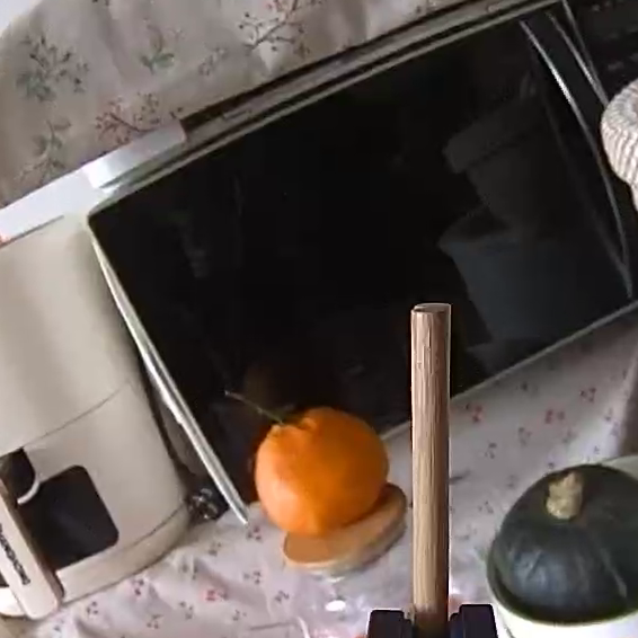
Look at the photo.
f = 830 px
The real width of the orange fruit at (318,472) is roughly 8.3 cm.
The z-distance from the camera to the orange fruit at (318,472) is 48.3 cm.
